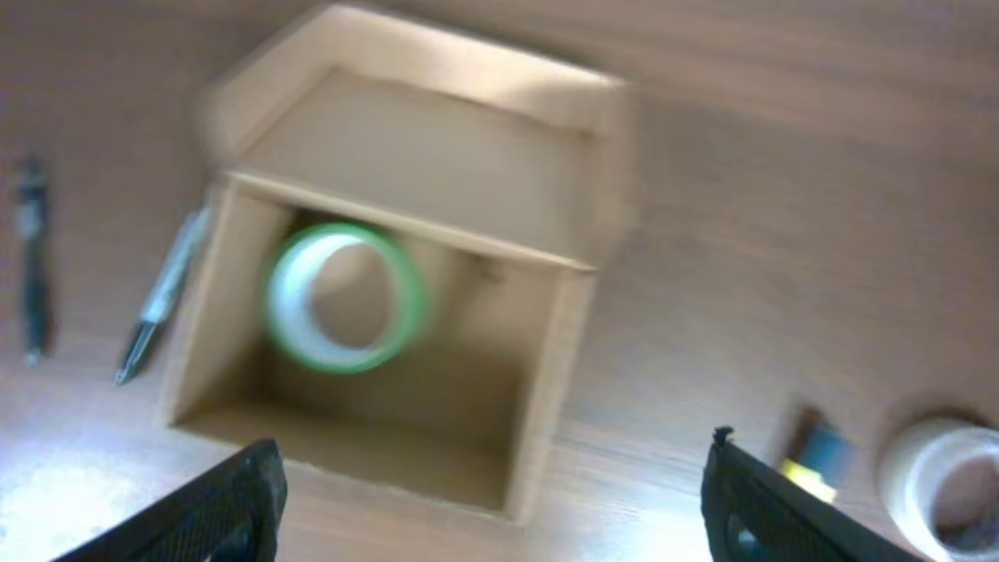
Would panning the wrist camera slightly right bring the roll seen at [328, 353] nearer the image centre?
Answer: no
If this photo were rotated 90 degrees counterclockwise, would the roll end up nearer the bottom or top?
Answer: bottom
